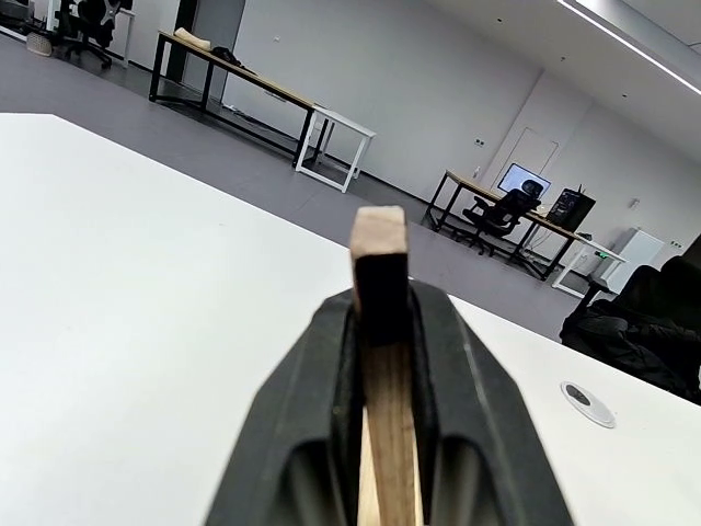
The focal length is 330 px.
How much distance lies between the surface at 595,392 and the surface at 123,483, point to point? 50.7 centimetres
How much distance lies between the surface at 613,442 and the surface at 581,392, point to point? 7.0 centimetres
How much distance lies between the surface at 107,159 and the surface at 346,509, point to point? 54.0 centimetres
Out of the surface at 123,483 and the surface at 426,320, which is closer in? the surface at 426,320
nearer the camera? the surface at 346,509 or the surface at 595,392 the surface at 346,509
How far does the camera sit from the surface at 107,159? 43.9 centimetres
At what distance from the camera does the surface at 613,442 appear? 35.7 centimetres
